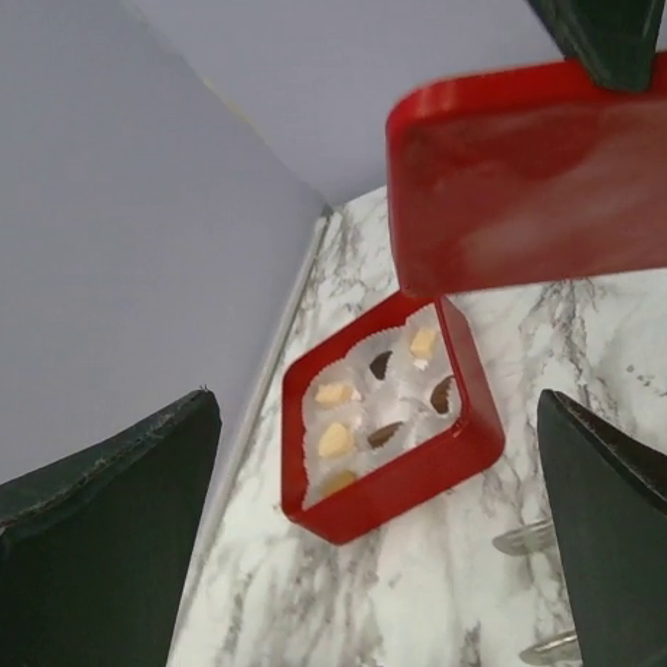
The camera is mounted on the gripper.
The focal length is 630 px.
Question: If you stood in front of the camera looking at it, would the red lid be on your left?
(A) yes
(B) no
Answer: (A)

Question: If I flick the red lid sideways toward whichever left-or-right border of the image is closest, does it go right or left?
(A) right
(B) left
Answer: (A)

